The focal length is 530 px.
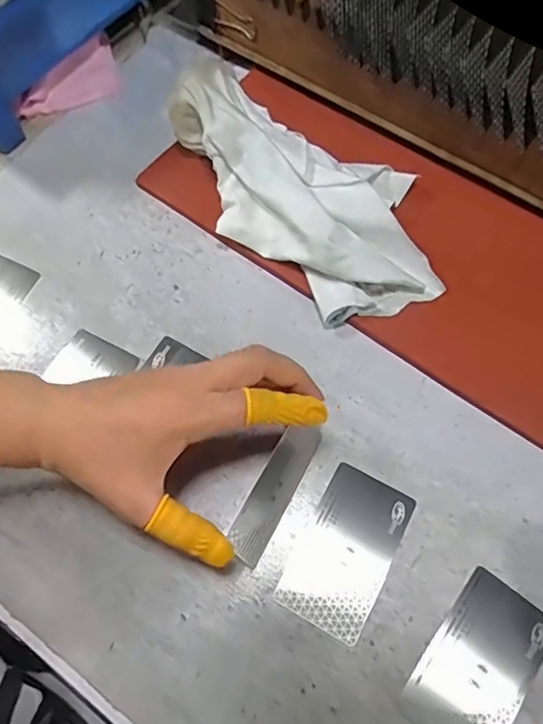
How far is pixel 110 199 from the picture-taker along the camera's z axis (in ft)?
1.35

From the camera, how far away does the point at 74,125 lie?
44.1 cm

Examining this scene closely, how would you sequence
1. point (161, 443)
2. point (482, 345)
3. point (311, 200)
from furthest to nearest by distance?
point (482, 345) → point (311, 200) → point (161, 443)

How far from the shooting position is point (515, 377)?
384 mm

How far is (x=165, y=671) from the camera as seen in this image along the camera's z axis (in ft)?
0.92

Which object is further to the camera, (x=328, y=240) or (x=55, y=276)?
(x=55, y=276)

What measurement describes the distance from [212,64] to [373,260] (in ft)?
0.60

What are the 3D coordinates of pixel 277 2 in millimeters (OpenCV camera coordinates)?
(4, -270, 399)

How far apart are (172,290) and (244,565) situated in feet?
0.63

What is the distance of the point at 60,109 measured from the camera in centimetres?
45.2

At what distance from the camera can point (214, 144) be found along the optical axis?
0.36 metres

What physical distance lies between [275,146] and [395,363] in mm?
167

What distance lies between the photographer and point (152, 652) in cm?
28.3

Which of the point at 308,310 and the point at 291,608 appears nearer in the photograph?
the point at 291,608

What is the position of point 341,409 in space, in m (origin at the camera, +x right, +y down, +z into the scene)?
(0.044, 0.030, 0.339)

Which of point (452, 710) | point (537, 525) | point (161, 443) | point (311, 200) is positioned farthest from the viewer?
point (311, 200)

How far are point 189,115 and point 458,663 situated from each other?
378mm

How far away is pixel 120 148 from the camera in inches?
17.16

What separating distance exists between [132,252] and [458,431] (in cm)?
25.7

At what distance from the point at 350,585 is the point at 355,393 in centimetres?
11.4

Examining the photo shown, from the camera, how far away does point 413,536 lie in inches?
12.06

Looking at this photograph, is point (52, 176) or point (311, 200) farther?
point (52, 176)

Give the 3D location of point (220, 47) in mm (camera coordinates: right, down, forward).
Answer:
(-44, -274, 463)
